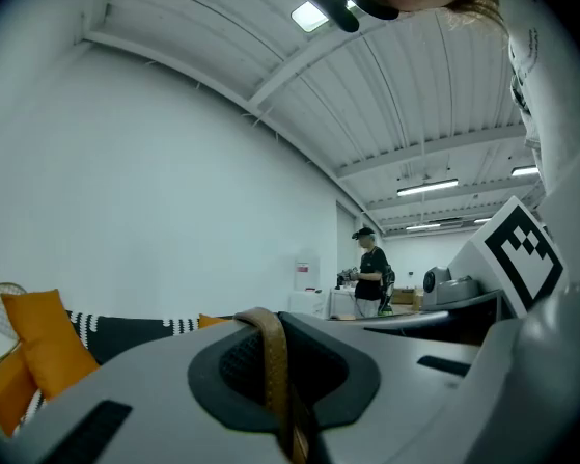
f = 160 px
Q: Locate a person with one point.
A: x=369, y=274
